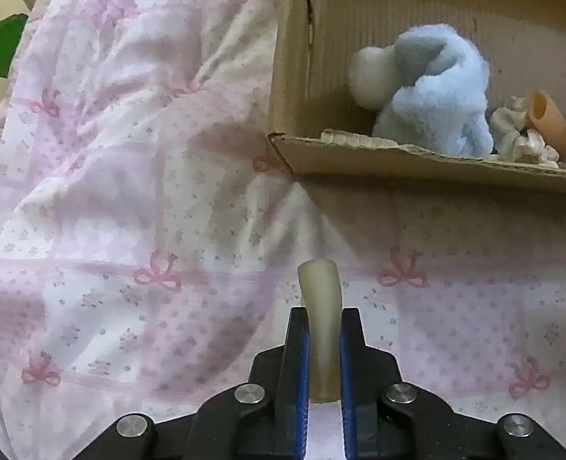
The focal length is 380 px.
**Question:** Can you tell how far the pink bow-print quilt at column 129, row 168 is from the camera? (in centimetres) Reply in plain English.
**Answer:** Seen from the camera, the pink bow-print quilt at column 129, row 168 lies at a depth of 19.6 cm.

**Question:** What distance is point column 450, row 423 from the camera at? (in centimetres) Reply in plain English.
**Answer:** Point column 450, row 423 sits 6.1 cm from the camera.

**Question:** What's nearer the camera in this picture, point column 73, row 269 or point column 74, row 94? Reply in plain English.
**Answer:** Of point column 73, row 269 and point column 74, row 94, the shallower in depth is point column 73, row 269.

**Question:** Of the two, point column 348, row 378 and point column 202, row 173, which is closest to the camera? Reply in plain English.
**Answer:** In the comparison between point column 348, row 378 and point column 202, row 173, the closer to the camera is point column 348, row 378.

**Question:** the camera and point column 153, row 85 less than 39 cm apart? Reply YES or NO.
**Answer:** YES

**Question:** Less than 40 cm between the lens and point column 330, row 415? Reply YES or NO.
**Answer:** YES

